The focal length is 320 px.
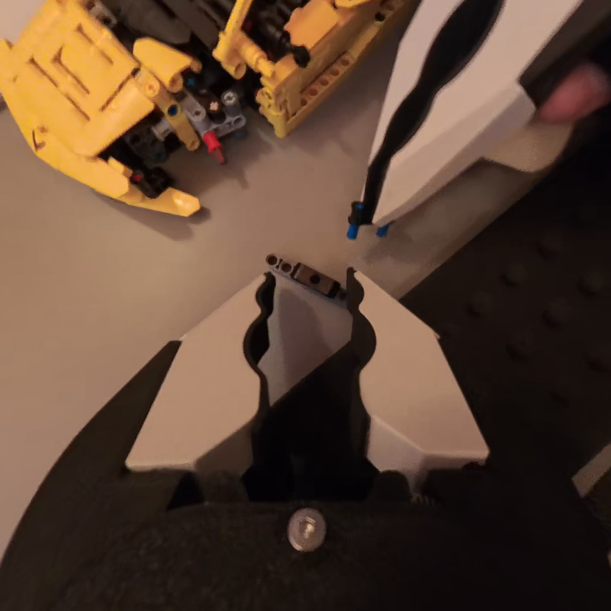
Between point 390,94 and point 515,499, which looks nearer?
point 515,499

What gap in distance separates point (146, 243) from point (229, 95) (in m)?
0.083

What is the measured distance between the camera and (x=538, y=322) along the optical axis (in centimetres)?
13.7

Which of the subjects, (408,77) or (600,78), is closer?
(600,78)

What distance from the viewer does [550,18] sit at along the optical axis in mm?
82

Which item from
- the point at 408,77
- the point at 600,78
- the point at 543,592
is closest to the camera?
the point at 543,592

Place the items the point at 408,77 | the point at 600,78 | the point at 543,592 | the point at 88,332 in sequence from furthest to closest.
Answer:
the point at 88,332, the point at 408,77, the point at 600,78, the point at 543,592

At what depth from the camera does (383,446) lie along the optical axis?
69 mm

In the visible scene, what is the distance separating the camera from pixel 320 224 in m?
0.169

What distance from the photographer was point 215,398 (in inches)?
3.01

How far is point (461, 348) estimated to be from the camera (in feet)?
0.454

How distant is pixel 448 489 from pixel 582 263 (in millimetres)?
136

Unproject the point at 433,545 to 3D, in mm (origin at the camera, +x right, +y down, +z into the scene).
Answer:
(19, 35, 48)

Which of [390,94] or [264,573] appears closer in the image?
[264,573]

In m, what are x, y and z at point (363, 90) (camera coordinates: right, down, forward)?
(0.032, -0.117, 0.176)

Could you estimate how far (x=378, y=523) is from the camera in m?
0.050

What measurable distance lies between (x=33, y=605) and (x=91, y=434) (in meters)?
0.028

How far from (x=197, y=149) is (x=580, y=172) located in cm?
19.2

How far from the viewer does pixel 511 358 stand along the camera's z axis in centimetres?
13.5

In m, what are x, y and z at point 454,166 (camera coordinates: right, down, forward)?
(0.052, -0.048, 0.110)

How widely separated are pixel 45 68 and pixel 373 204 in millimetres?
155

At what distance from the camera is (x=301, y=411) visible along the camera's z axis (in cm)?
14.4

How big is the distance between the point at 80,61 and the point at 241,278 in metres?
0.113
